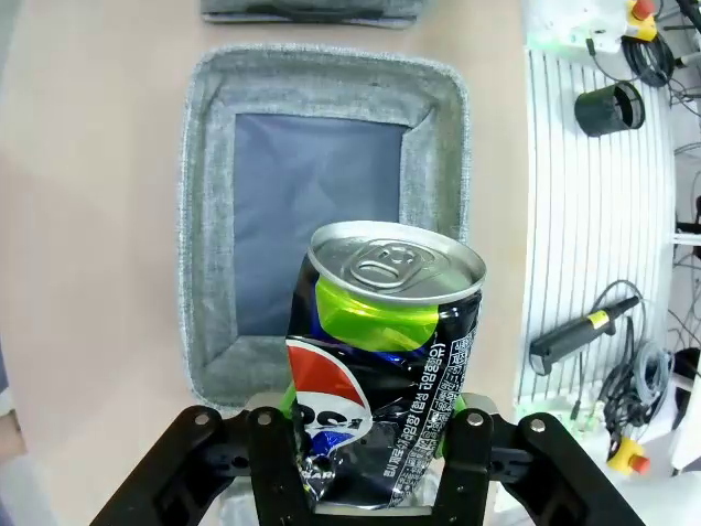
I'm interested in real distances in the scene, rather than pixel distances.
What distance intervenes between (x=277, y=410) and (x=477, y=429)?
0.057m

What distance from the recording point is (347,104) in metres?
0.329

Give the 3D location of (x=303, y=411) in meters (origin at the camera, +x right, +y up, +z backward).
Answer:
(-0.014, -0.043, -0.110)

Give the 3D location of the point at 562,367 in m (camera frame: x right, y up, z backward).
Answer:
(0.256, -0.126, -0.426)

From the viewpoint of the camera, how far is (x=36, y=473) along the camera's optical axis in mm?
330

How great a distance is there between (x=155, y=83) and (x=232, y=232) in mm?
158

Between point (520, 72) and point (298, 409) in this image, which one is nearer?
point (298, 409)

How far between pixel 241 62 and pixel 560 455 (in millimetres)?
342

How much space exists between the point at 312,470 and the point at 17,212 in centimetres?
39.1

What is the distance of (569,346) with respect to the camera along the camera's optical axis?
41.7 cm

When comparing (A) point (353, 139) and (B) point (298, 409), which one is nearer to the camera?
(B) point (298, 409)

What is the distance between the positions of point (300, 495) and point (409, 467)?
46 millimetres

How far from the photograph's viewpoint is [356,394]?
0.338 feet

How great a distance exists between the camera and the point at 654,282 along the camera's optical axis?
55.3 cm

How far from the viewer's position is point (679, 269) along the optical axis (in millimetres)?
560

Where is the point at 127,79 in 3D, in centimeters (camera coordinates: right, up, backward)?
(-20.6, 17.0, -30.2)

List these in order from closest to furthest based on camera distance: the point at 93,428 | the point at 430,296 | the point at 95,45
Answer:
1. the point at 430,296
2. the point at 95,45
3. the point at 93,428

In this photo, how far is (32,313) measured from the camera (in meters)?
0.314

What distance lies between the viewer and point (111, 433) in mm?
340

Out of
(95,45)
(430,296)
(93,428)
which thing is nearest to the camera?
(430,296)

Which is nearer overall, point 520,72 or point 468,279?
point 468,279

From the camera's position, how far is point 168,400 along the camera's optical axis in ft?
1.130

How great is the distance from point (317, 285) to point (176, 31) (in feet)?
1.096
